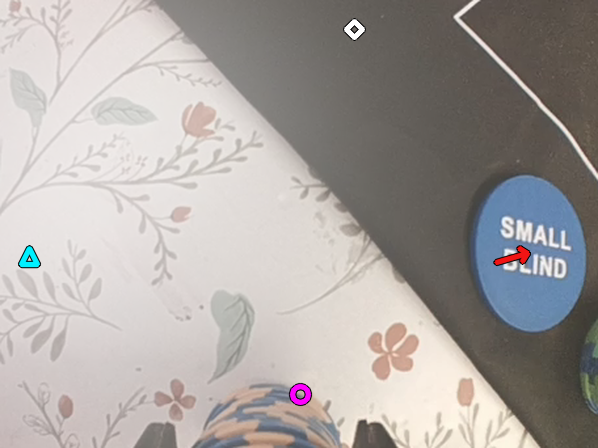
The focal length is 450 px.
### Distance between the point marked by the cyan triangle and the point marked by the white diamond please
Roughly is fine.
13 cm

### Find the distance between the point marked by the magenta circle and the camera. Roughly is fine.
12 cm

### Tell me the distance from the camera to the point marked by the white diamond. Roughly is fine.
14 cm

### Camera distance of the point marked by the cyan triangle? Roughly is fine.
13 cm

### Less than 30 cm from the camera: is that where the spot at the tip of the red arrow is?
yes

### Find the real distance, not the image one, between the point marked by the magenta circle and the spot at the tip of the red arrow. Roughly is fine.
8 cm

